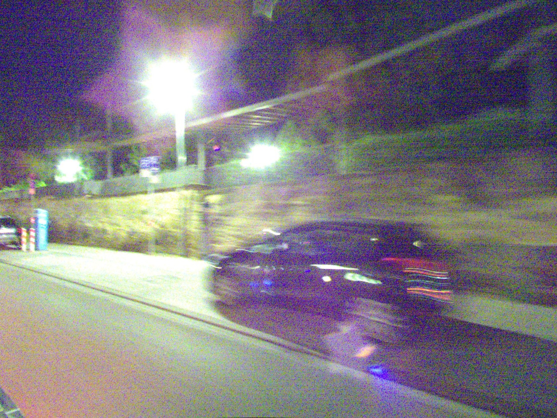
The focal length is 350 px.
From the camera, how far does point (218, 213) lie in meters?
11.6

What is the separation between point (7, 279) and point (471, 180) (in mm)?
11044

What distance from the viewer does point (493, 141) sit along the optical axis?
8.30 meters

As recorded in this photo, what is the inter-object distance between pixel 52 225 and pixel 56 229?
0.59 metres

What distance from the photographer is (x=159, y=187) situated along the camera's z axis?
15.2 metres

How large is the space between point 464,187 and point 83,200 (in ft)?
54.4

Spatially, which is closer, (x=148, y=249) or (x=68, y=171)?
(x=148, y=249)

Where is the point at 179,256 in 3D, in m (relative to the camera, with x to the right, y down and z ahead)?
(-3.67, 1.69, 12.64)

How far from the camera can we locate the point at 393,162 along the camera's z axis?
9642 mm

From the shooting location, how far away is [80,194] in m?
18.8

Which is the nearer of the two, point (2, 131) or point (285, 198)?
point (285, 198)

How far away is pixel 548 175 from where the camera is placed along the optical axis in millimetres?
6485

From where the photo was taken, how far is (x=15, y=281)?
26.7ft

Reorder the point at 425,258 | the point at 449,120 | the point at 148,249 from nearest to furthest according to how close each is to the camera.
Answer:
the point at 425,258
the point at 449,120
the point at 148,249

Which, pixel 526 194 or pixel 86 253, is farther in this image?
pixel 86 253

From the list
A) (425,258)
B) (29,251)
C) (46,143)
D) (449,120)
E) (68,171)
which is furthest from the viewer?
(46,143)

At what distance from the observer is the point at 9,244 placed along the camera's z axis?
14.9m

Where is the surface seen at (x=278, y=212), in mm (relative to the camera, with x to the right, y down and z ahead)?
(-11, 94, 10087)

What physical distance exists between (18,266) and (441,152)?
42.2ft

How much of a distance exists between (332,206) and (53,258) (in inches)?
420

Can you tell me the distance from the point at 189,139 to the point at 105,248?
1590 centimetres

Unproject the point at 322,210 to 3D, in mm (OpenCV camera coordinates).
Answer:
(1131, 41, 9198)

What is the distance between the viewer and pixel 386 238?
169 inches
